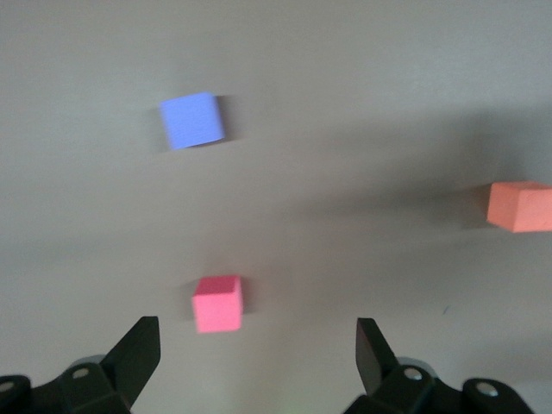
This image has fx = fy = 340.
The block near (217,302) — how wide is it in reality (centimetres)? Close to 7.2 centimetres.
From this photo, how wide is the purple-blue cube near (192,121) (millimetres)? Roughly 71 millimetres.
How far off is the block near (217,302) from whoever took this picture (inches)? That's 19.1 inches.
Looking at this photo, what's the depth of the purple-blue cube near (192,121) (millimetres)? Approximately 420 millimetres.
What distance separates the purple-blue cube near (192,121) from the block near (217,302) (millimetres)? It comes to 256 millimetres.
